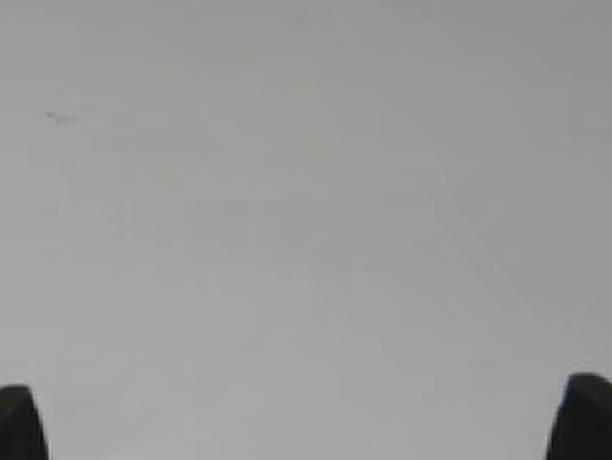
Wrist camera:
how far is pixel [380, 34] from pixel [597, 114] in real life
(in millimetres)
114 millimetres

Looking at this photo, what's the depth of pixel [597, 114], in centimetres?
45.7 centimetres

